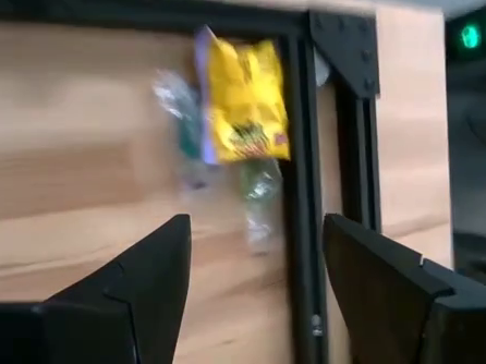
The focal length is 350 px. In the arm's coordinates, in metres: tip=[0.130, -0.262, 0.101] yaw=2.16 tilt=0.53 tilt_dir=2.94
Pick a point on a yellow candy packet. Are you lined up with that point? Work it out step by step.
Yellow candy packet: at (245, 96)
Going straight down, the gripper lands at: (173, 199)
Offset right in the image: about 0.034 m
Offset up in the image: about 0.060 m
Image right, in the arm's axes = (cos(yaw), sin(yaw)) = (cos(2.16), sin(2.16)) = (-0.556, 0.831)
Image up, in the arm's axes = (-sin(yaw), cos(yaw)) = (-0.831, -0.556)
Move = offset right * image right + offset up * image up = 0.034 * (-0.556, 0.831) + 0.060 * (-0.831, -0.556) = (-0.069, -0.005) m
Target = tip + move = (0.130, -0.262) + (-0.069, -0.005) = (0.061, -0.267) m
Distance to move = sqrt((-0.069)^2 + (-0.005)^2) = 0.069 m
Lined up (within 0.02 m)? 0.069 >= 0.02, so no
